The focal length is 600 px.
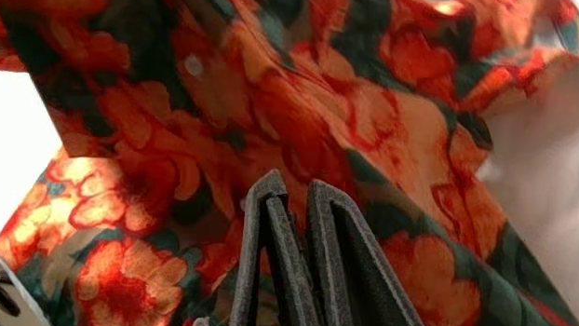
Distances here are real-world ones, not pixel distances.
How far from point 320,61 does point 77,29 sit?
13.8 cm

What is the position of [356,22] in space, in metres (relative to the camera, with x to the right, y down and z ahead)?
(0.037, -0.078, 0.346)

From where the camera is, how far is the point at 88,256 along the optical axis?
461mm

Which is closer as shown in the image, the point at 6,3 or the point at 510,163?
the point at 6,3

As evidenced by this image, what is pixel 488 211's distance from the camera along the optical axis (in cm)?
33.5

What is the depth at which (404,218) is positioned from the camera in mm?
263

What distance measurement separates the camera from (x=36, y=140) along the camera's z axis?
0.576 meters

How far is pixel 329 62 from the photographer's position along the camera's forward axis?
31.9cm

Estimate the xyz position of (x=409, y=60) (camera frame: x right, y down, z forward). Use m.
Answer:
(0.071, -0.060, 0.367)

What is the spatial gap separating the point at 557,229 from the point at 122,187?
334 millimetres

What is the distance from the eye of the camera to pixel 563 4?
1.479 ft

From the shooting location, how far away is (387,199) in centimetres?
26.2

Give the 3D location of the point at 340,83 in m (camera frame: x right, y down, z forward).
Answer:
(0.026, -0.041, 0.317)

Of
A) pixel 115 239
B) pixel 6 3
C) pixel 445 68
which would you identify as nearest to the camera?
pixel 6 3

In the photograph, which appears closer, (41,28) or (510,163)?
(41,28)

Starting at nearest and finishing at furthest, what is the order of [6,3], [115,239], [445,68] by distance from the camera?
[6,3]
[445,68]
[115,239]

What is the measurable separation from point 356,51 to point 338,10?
0.025m

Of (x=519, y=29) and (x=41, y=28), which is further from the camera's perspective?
(x=519, y=29)

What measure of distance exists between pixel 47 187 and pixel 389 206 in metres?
0.371

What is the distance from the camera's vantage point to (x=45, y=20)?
0.341 m

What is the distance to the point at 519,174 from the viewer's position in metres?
0.408

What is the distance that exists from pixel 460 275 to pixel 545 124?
0.193 metres

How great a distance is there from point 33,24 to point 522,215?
1.059 feet
